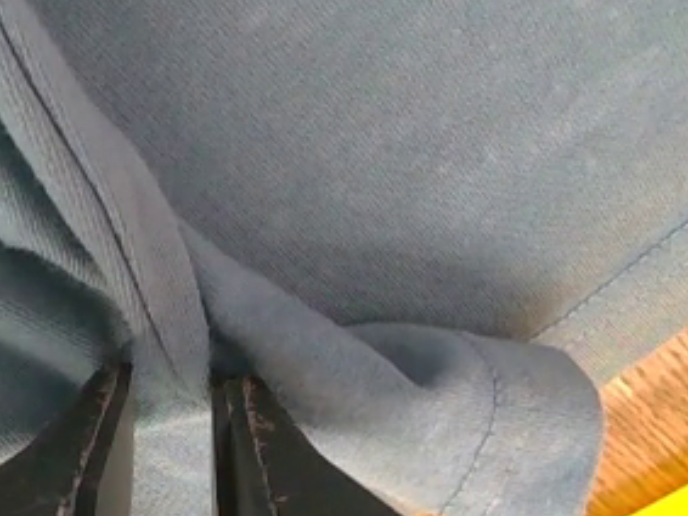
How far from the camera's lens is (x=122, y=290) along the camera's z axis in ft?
0.450

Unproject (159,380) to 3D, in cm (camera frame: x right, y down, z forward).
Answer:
(-3.0, 2.0, 15.1)

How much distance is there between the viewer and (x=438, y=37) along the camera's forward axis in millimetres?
134

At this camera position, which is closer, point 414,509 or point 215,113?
point 215,113

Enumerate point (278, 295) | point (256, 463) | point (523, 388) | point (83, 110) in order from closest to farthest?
point (256, 463) < point (83, 110) < point (278, 295) < point (523, 388)

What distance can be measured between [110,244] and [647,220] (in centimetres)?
8.7

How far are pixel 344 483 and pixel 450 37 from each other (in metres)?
0.066

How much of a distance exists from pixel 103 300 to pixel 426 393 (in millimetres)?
57

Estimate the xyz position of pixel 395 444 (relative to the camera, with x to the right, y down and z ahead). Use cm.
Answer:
(0.8, 3.2, 16.7)

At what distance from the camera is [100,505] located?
99 mm

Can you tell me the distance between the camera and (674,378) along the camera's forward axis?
190 millimetres

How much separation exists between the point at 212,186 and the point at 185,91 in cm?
1.6

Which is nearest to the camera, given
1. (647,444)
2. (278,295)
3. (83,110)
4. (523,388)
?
(83,110)

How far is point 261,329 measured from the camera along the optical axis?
0.149 m

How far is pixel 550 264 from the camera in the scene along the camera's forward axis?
163 mm

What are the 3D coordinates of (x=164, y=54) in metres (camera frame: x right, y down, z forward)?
(-0.024, -0.027, 0.125)

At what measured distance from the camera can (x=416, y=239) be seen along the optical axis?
15.4 cm

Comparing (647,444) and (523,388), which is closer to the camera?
(523,388)

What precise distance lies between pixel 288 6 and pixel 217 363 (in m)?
0.058

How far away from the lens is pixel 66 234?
0.132 metres

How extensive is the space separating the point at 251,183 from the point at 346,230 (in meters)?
0.018

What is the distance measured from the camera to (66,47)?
121mm

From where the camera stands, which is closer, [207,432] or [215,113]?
[215,113]
